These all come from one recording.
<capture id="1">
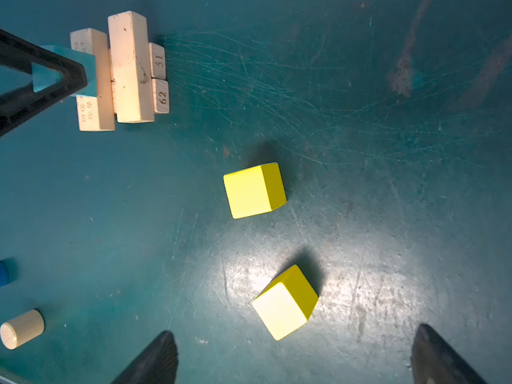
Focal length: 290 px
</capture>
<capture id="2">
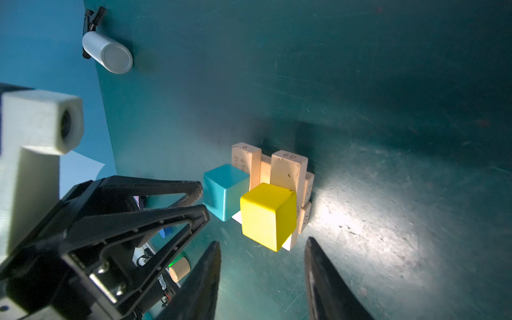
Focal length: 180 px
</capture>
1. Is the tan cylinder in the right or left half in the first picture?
left
